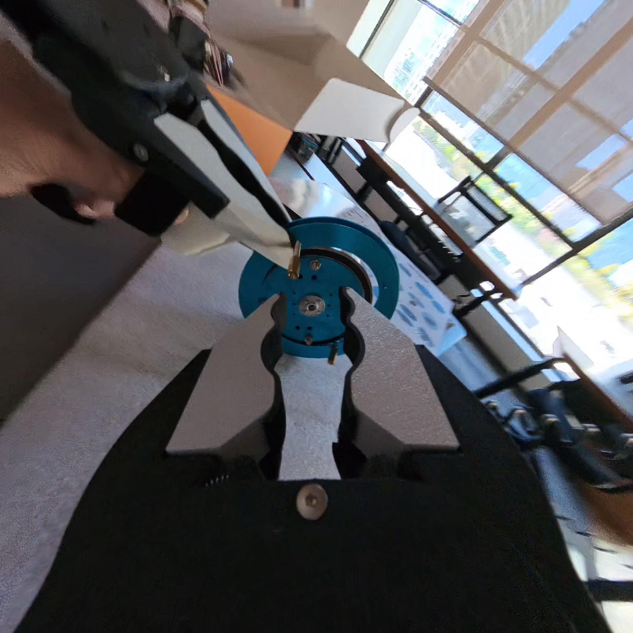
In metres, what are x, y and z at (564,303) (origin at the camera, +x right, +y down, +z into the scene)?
(2.530, -0.136, 2.708)

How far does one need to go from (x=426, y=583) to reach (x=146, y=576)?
43 millimetres

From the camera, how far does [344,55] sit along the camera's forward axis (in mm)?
630

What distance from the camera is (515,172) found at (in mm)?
2757

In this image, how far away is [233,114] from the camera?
34.0 cm

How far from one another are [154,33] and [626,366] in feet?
12.710

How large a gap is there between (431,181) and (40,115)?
3887 mm

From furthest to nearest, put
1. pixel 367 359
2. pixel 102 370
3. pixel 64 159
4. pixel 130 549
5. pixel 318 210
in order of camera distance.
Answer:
pixel 318 210 → pixel 102 370 → pixel 64 159 → pixel 367 359 → pixel 130 549

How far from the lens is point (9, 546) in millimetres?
95

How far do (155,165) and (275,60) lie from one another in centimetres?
67.9

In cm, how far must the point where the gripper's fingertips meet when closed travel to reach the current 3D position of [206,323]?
9.8

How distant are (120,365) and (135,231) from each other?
0.413ft

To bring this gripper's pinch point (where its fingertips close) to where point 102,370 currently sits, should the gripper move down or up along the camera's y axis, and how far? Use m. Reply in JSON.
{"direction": "down", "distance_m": 0.043}

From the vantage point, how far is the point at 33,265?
0.524 ft

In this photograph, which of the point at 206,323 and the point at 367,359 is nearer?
the point at 367,359

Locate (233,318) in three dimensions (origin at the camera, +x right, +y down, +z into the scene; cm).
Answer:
(-6.9, 0.2, 22.1)

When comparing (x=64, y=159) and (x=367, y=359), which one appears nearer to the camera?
(x=367, y=359)

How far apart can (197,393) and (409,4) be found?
497.3 centimetres

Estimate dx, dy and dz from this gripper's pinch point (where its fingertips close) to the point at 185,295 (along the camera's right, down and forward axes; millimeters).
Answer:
(-101, -3, 54)

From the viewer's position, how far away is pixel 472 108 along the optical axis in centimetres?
290.7

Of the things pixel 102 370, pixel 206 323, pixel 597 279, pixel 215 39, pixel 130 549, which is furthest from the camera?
pixel 597 279

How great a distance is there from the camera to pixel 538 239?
8.996 ft

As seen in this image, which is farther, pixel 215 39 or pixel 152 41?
pixel 215 39

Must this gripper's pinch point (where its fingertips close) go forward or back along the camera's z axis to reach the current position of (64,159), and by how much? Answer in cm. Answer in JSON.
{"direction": "back", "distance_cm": 3.9}

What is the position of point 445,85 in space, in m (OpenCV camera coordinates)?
(1.472, -2.638, 3.029)

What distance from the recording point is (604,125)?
2.317 meters

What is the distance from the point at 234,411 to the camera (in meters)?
0.072
